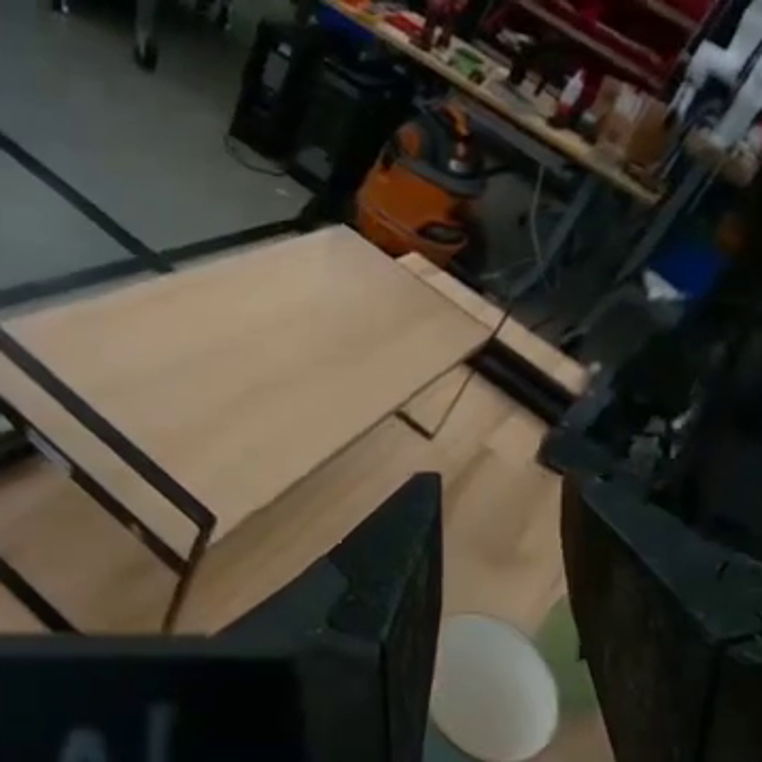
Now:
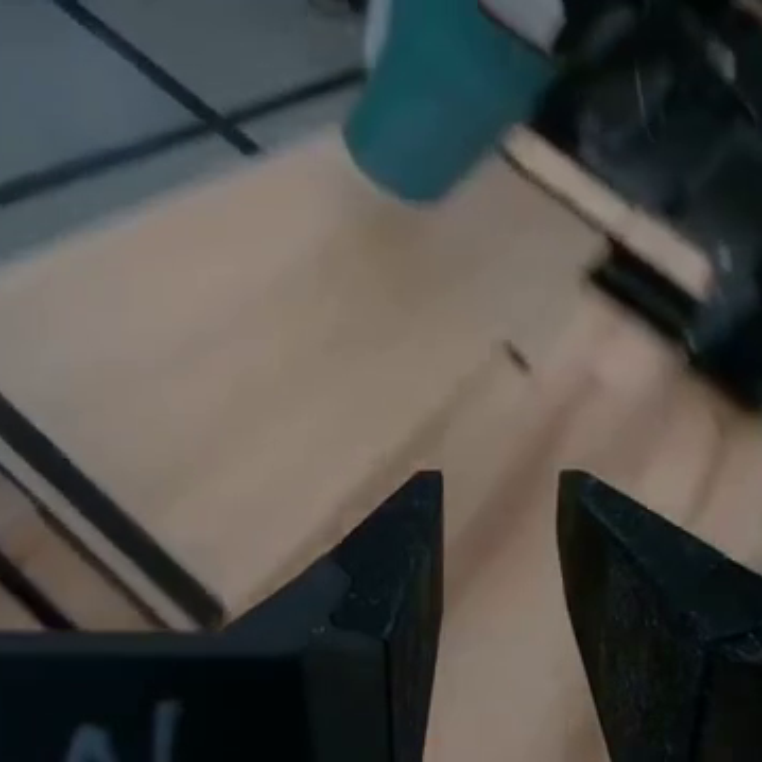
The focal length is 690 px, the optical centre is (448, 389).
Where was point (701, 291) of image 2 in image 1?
[577, 391]
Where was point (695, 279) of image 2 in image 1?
[572, 382]
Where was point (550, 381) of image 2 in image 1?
[452, 451]
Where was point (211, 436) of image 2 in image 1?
[193, 433]
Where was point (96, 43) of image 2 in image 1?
[42, 185]
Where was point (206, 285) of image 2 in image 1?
[188, 337]
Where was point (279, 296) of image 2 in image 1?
[242, 348]
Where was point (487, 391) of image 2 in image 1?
[399, 456]
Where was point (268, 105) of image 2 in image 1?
[202, 246]
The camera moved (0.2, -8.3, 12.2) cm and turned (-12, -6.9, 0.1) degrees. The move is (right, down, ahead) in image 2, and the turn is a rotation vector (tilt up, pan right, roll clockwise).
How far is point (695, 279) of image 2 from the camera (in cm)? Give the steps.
Same point in image 1: (572, 382)
Lens distortion: small
With the camera's turn undone = (572, 382) rotated by (12, 6.9, -0.1) degrees = (665, 232)
Shift in y = 232 - 279 = -47 px
Pixels from centre = 232 - 389 = -157 px
Depth = (focal length * move down - pixels from centre * move ahead) / shift = (690 * (-8.3) - (-157) * 12.2) / (-47) = (-5727 - (-1915.4)) / (-47) = -3811.6 / (-47) = 81.1 cm
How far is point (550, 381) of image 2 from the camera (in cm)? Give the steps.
Same point in image 1: (452, 451)
Lens distortion: small
With the camera's turn undone = (452, 451) rotated by (12, 6.9, -0.1) degrees = (536, 306)
Shift in y = 306 - 381 = -75 px
Pixels from centre = 306 - 389 = -83 px
Depth = (focal length * move down - pixels from centre * move ahead) / shift = (690 * (-8.3) - (-83) * 12.2) / (-75) = (-5727 - (-1012.6)) / (-75) = -4714.4 / (-75) = 62.9 cm
